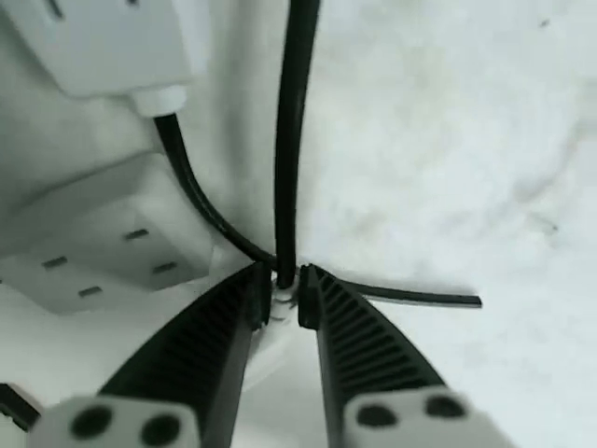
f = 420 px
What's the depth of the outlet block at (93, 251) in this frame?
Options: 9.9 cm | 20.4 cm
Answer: 9.9 cm
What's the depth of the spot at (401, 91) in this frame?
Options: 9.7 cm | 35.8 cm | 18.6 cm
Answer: 9.7 cm
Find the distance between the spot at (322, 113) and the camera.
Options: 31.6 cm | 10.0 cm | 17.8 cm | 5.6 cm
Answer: 10.0 cm
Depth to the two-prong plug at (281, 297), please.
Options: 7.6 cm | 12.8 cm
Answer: 12.8 cm
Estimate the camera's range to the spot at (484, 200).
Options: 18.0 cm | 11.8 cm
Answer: 11.8 cm
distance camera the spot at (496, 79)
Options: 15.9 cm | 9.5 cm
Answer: 9.5 cm
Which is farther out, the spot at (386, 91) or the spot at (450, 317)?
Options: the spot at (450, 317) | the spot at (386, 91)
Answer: the spot at (450, 317)
